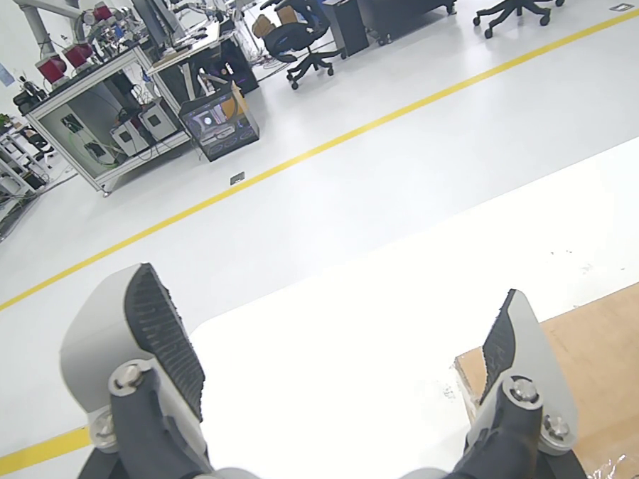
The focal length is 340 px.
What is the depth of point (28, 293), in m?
2.347
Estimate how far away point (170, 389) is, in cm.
8.3
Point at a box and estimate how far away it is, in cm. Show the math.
Position in the image: (220, 124)
Endpoints: (191, 136), (247, 108)
Span in pixels = √((247 - 191)² + (136 - 108)²) = 63 px
Physical span ≈ 49.9 cm
Depth = focal length × physical span / span in pixels = 340 × 49.9 / 63 = 269.3 cm
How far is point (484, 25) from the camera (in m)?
2.622
